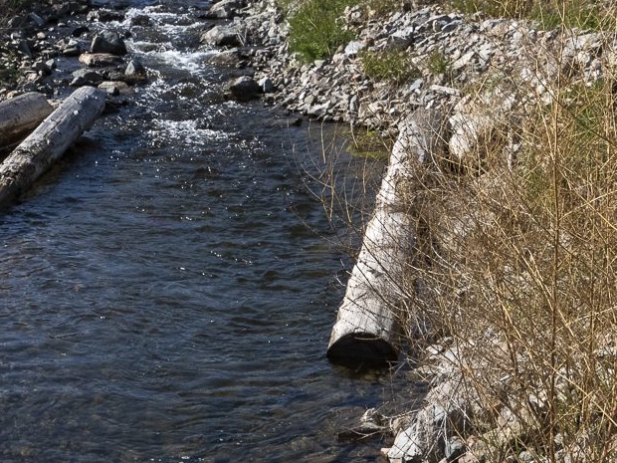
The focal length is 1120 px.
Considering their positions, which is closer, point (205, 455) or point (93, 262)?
point (205, 455)

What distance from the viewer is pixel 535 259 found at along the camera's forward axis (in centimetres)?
356

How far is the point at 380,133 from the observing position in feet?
32.4

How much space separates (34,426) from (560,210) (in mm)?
2856

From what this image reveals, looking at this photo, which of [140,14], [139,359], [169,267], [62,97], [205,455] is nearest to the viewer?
[205,455]

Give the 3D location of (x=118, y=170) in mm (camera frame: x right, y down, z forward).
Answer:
(-1588, -502, 9303)

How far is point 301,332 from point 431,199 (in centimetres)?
101

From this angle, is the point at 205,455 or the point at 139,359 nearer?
the point at 205,455

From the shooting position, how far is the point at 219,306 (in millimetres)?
6652

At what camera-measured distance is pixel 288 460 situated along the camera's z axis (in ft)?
16.3

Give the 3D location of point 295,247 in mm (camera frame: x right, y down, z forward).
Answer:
(-105, 101, 7675)

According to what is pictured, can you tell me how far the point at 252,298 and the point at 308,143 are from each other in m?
3.70

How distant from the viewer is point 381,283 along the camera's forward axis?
6147mm

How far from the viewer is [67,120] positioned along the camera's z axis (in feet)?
31.4

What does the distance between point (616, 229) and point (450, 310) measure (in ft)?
5.20

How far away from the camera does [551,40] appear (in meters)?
5.06

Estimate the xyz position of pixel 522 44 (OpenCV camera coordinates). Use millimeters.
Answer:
(911, -816, 5008)

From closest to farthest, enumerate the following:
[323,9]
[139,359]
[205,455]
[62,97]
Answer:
1. [205,455]
2. [139,359]
3. [62,97]
4. [323,9]

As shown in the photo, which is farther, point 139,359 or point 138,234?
point 138,234

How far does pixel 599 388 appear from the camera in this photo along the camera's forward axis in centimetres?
316

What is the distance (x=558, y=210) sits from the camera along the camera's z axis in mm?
3227

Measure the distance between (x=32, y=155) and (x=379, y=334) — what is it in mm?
4033

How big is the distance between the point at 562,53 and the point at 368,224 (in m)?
2.58
